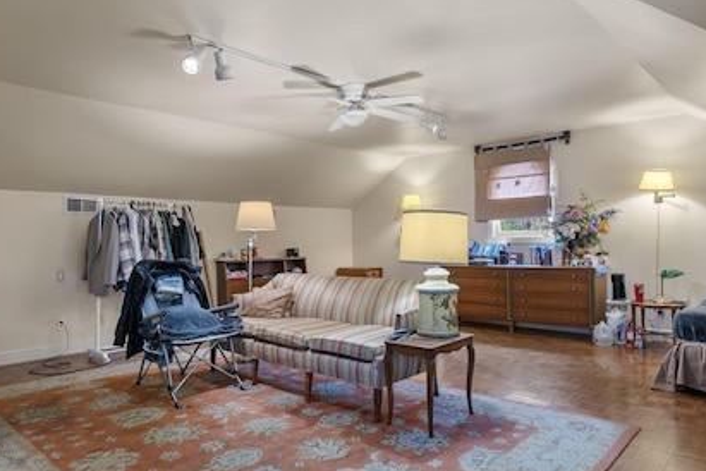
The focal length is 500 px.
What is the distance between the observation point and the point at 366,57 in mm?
3659

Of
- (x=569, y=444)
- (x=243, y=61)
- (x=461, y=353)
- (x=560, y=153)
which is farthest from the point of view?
(x=560, y=153)

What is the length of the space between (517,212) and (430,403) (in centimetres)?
437

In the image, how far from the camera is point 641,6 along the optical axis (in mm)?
2510

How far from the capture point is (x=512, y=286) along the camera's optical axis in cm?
648

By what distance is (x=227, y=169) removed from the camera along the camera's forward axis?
6.32 metres

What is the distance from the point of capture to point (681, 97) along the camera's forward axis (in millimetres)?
4638

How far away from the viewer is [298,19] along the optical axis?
9.90 ft

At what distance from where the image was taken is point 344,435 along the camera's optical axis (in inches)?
120

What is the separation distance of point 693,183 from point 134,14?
585cm

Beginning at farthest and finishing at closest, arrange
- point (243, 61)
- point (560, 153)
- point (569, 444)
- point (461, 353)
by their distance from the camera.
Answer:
point (560, 153), point (461, 353), point (243, 61), point (569, 444)

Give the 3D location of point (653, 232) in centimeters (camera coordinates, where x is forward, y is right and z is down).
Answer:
(598, 353, -2)

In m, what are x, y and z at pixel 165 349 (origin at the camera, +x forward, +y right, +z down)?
(3.76, -1.44, 0.88)

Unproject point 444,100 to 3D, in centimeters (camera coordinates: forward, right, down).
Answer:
(491, 88, -130)

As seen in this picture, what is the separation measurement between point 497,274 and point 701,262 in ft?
7.22

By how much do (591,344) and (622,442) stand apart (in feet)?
9.76

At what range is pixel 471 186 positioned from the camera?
7.41 meters

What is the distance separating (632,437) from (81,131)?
5.17 meters

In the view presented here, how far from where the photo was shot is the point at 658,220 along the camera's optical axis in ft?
19.5

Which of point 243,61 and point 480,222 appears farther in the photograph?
point 480,222

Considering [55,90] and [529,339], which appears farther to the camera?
[529,339]

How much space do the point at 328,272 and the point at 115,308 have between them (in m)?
3.63

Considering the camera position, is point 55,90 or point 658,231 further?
point 658,231
